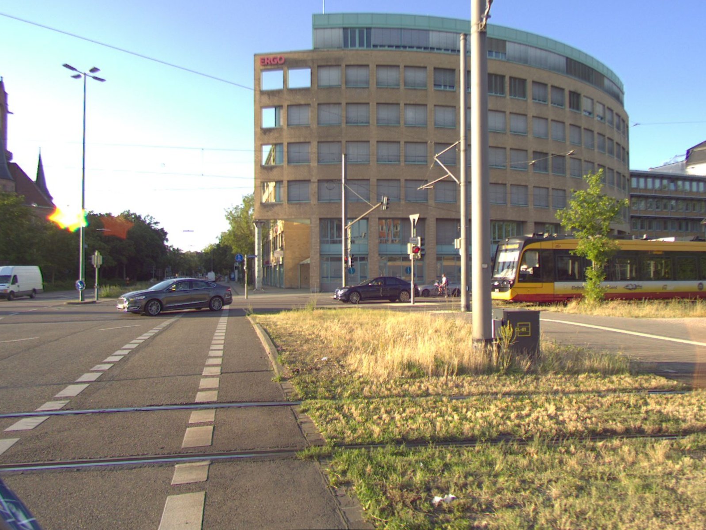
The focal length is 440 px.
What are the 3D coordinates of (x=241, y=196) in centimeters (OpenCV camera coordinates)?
(-1302, -774, 5072)

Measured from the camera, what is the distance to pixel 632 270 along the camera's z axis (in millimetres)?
25892

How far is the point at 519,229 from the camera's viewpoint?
152ft

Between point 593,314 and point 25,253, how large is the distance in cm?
6162

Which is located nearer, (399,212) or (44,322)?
(44,322)

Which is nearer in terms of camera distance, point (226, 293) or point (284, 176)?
point (226, 293)

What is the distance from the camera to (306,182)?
41.2m

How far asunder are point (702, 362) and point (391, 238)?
3474 cm

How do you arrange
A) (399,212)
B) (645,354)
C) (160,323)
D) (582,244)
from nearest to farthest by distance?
1. (645,354)
2. (160,323)
3. (582,244)
4. (399,212)

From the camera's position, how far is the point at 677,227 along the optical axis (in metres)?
69.4

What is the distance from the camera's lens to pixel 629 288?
74.1ft

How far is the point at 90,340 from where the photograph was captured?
32.3ft

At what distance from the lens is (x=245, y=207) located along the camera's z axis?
196 feet

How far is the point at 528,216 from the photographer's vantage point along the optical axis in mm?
44769

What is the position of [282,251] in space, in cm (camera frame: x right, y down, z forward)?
(-858, -152, 5322)

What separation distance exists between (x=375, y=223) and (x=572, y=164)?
23769 millimetres

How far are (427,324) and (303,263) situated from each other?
136ft

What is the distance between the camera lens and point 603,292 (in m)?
18.4

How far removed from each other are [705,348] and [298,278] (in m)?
45.5

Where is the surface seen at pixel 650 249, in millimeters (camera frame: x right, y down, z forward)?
(15300, -760, 23187)

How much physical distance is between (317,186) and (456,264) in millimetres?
15181

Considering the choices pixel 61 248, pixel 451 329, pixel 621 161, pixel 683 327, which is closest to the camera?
pixel 451 329

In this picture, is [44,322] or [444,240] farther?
[444,240]
